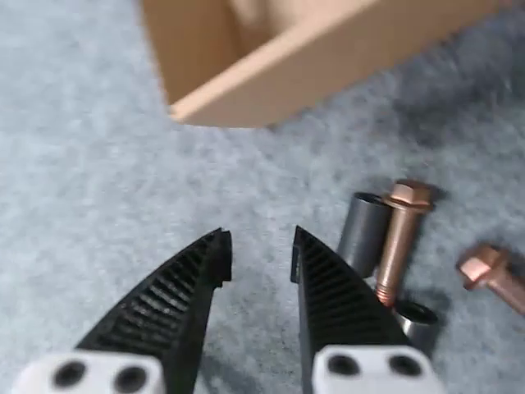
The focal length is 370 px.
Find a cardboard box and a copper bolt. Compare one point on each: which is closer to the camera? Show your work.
Cardboard box: at (225, 44), depth ~ 16.6 cm
Copper bolt: at (411, 196), depth ~ 13.6 cm
Compare the depths: 13.6 < 16.6
Closer to the camera: copper bolt
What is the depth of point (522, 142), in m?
0.124
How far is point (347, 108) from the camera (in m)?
0.153
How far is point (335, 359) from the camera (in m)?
0.080
